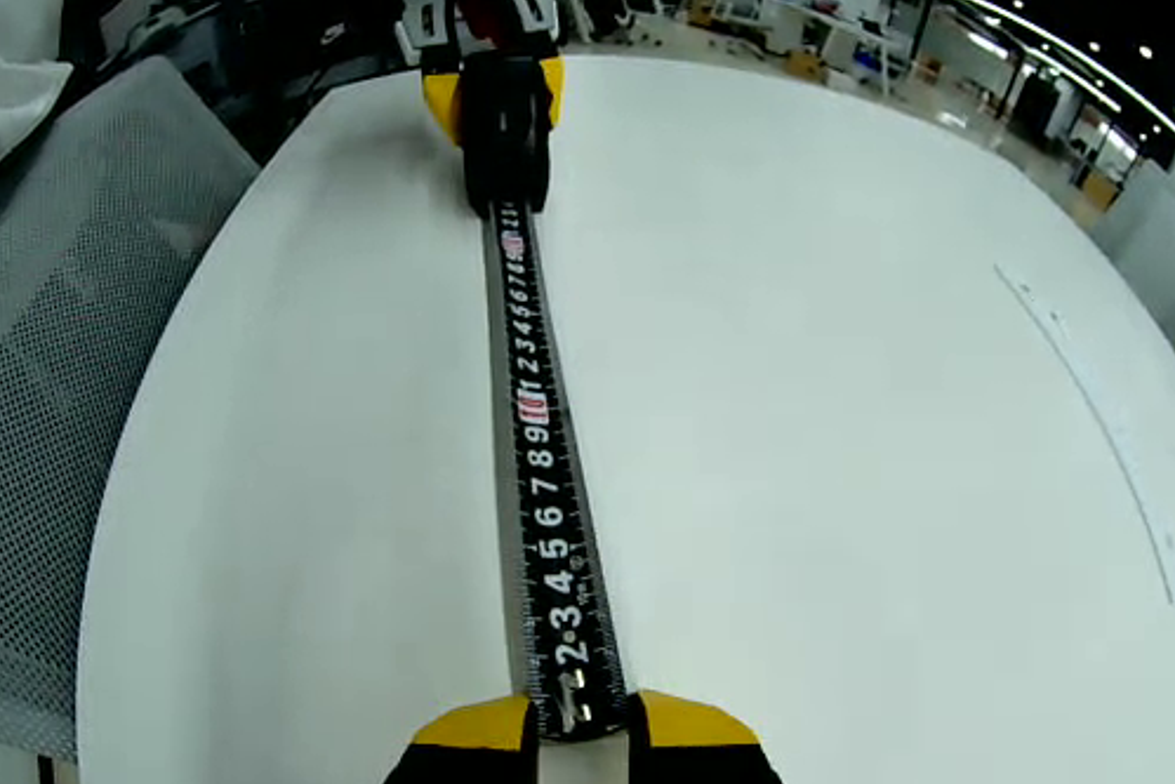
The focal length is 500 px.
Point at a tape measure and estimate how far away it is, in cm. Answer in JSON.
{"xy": [575, 686], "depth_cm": 11.4}
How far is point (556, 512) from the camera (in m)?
0.152
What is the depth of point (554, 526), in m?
0.149
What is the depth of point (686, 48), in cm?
285.9
